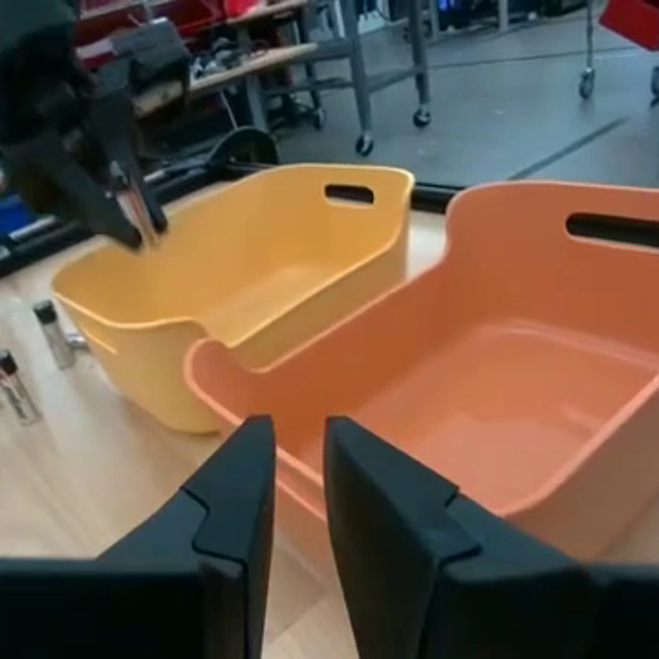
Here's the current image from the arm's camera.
In the image, going from the orange bin at (544, 365) to the yellow bin at (280, 253), is the direction up or down?

up

Does the orange bin at (544, 365) lie to the right of the claw here?

Yes

Moving the yellow bin at (280, 253) so it sits at the orange bin at (544, 365): farther from the camera, or closer to the camera?

closer

Horizontal position check: is the orange bin at (544, 365) right or left of the yellow bin at (280, 253) in the image?

right

